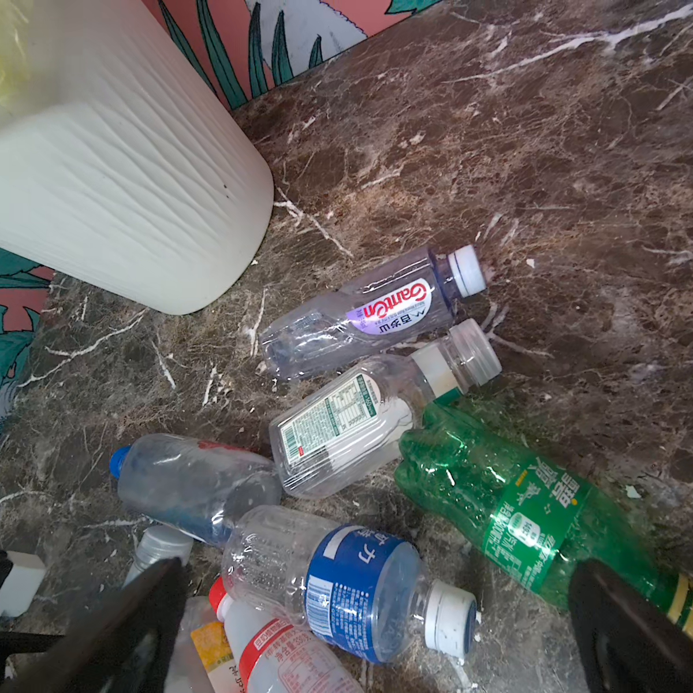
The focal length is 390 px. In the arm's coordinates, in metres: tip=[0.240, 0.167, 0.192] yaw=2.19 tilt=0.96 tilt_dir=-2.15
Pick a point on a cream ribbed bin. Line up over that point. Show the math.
Cream ribbed bin: at (94, 179)
Spot straight below the gripper: (486, 556)
Error right in the image ≈ -0.239 m
Error up in the image ≈ 0.243 m
Image right, in the arm's axes = (cos(yaw), sin(yaw)) = (cos(2.19), sin(2.19)) = (-0.580, 0.814)
Image up, in the arm's axes = (-sin(yaw), cos(yaw)) = (-0.814, -0.580)
Move = error right * image right + error up * image up = -0.239 * (-0.580, 0.814) + 0.243 * (-0.814, -0.580) = (-0.059, -0.335) m
Target = tip + move = (0.240, 0.167) + (-0.059, -0.335) = (0.181, -0.168) m
Length of the move = sqrt((-0.059)^2 + (-0.335)^2) = 0.340 m
Already lined up (within 0.02 m)? 0.340 >= 0.02, so no
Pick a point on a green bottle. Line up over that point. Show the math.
Green bottle: at (515, 504)
Spot straight below the gripper: (486, 556)
Error right in the image ≈ 0.019 m
Error up in the image ≈ 0.022 m
Image right, in the arm's axes = (cos(yaw), sin(yaw)) = (cos(2.19), sin(2.19)) = (-0.580, 0.814)
Image up, in the arm's axes = (-sin(yaw), cos(yaw)) = (-0.814, -0.580)
Move = error right * image right + error up * image up = 0.019 * (-0.580, 0.814) + 0.022 * (-0.814, -0.580) = (-0.029, 0.003) m
Target = tip + move = (0.240, 0.167) + (-0.029, 0.003) = (0.211, 0.170) m
Length of the move = sqrt((-0.029)^2 + 0.003^2) = 0.029 m
Already lined up (within 0.02 m)? 0.029 >= 0.02, so no
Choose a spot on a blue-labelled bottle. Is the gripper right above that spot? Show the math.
Blue-labelled bottle: at (351, 588)
Spot straight below the gripper: (486, 556)
Error right in the image ≈ -0.073 m
Error up in the image ≈ -0.016 m
Image right, in the arm's axes = (cos(yaw), sin(yaw)) = (cos(2.19), sin(2.19)) = (-0.580, 0.814)
Image up, in the arm's axes = (-sin(yaw), cos(yaw)) = (-0.814, -0.580)
Move = error right * image right + error up * image up = -0.073 * (-0.580, 0.814) + (-0.016) * (-0.814, -0.580) = (0.055, -0.050) m
Target = tip + move = (0.240, 0.167) + (0.055, -0.050) = (0.295, 0.117) m
Length of the move = sqrt(0.055^2 + (-0.050)^2) = 0.074 m
Lined up (within 0.02 m)? 0.074 >= 0.02, so no
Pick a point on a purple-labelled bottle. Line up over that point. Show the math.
Purple-labelled bottle: at (376, 312)
Spot straight below the gripper: (486, 556)
Error right in the image ≈ -0.058 m
Error up in the image ≈ 0.146 m
Image right, in the arm's axes = (cos(yaw), sin(yaw)) = (cos(2.19), sin(2.19)) = (-0.580, 0.814)
Image up, in the arm's axes = (-sin(yaw), cos(yaw)) = (-0.814, -0.580)
Move = error right * image right + error up * image up = -0.058 * (-0.580, 0.814) + 0.146 * (-0.814, -0.580) = (-0.085, -0.132) m
Target = tip + move = (0.240, 0.167) + (-0.085, -0.132) = (0.155, 0.035) m
Length of the move = sqrt((-0.085)^2 + (-0.132)^2) = 0.157 m
Already lined up (within 0.02 m)? 0.157 >= 0.02, so no
